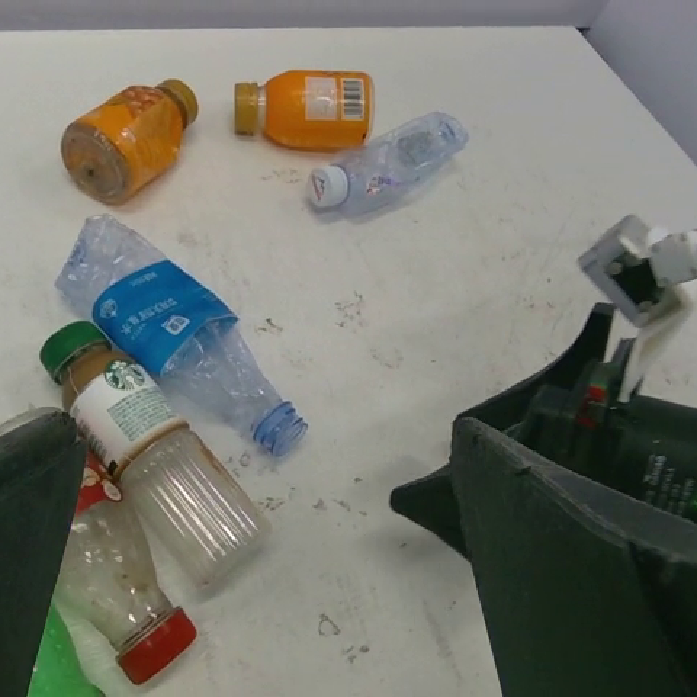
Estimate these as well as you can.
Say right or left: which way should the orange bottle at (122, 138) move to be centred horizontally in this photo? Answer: right
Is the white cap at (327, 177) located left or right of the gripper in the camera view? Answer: right
